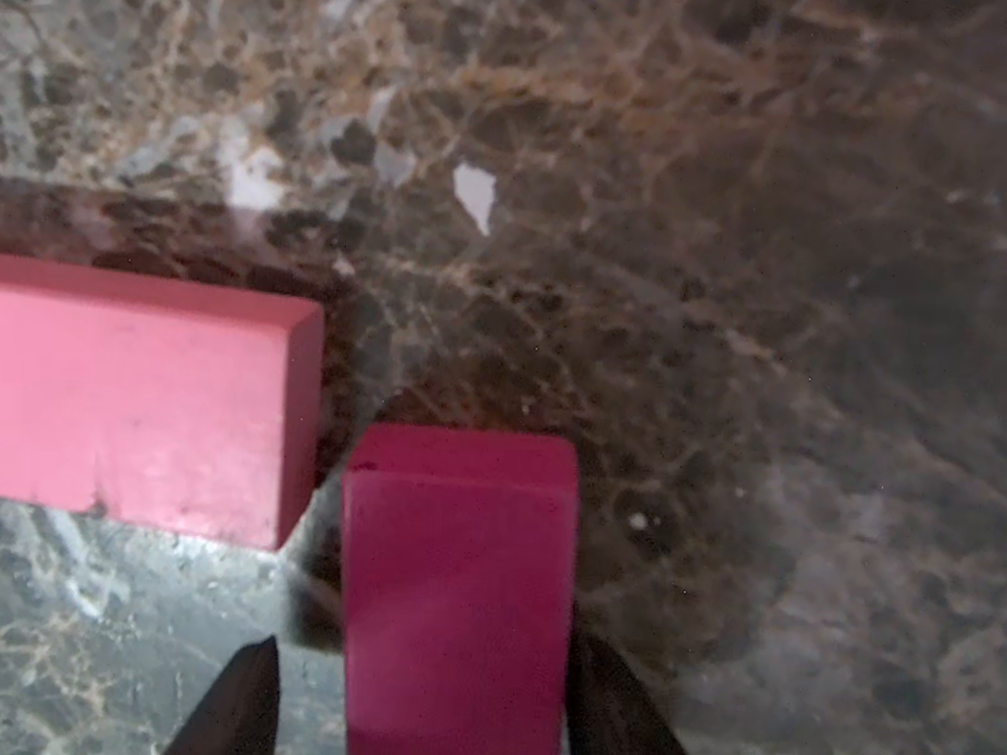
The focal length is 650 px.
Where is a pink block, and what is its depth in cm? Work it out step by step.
Pixel: (70, 387)
Endpoints: (64, 508), (99, 269)
Apparent span = √((99 - 64)² + (508 - 269)²) = 242 px
Real span ≈ 3.0 cm
Distance from the camera = focal length × real span / apparent span = 650 × 3.0 / 242 = 8.1 cm
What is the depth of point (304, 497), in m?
0.09
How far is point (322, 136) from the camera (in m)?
0.09
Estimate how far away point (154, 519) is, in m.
0.09
